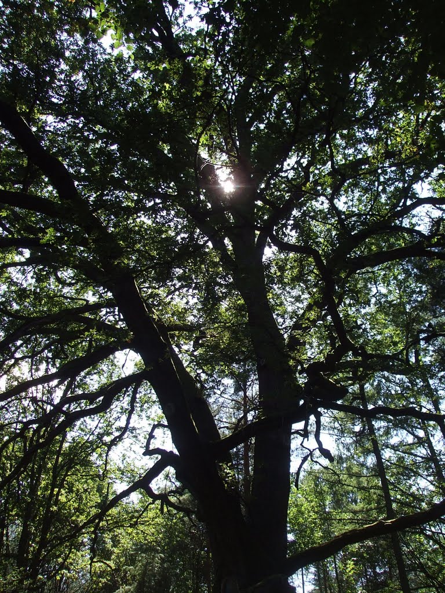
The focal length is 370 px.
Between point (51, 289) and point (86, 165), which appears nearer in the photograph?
point (86, 165)

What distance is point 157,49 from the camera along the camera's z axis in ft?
18.5

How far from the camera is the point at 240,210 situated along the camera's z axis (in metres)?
5.86

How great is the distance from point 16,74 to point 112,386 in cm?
517

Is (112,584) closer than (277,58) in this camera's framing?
No

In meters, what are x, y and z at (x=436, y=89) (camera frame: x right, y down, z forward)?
(3.21, -3.10, 5.60)

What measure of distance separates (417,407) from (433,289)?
272 cm

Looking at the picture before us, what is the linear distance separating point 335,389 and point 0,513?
5.07 meters

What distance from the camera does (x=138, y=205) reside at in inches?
202

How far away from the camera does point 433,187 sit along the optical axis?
759cm

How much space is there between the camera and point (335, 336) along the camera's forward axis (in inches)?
241

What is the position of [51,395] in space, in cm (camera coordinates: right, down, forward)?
(-383, 221, 836)

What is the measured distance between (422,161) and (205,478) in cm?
496

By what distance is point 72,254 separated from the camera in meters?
4.58

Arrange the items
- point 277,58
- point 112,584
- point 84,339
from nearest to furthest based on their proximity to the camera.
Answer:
point 277,58 → point 84,339 → point 112,584

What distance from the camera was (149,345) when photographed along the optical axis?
5.66 m

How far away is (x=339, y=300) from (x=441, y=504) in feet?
9.39

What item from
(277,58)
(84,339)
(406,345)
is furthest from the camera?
(84,339)

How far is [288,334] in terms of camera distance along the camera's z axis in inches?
249

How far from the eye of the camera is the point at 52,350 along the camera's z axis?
752 centimetres

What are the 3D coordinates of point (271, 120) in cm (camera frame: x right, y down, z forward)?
(71, -253, 539)

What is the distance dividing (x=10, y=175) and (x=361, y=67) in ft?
18.7

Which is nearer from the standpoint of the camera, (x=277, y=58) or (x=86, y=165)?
(x=277, y=58)
